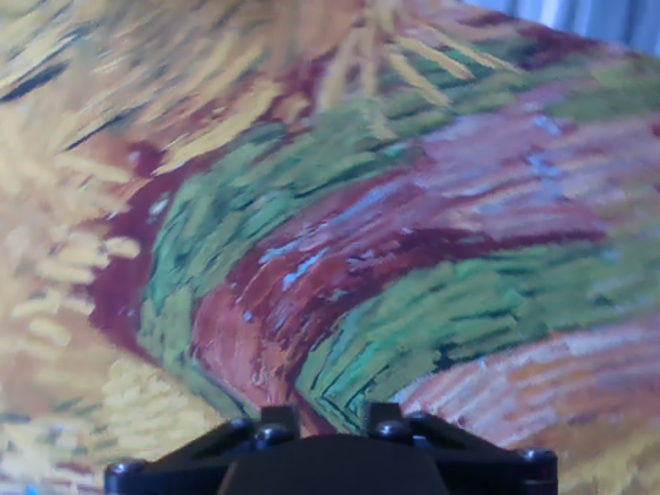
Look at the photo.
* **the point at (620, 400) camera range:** 401 millimetres
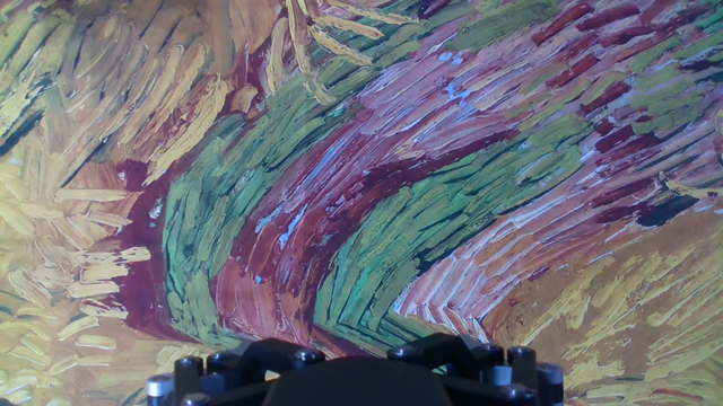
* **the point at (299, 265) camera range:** 411 millimetres
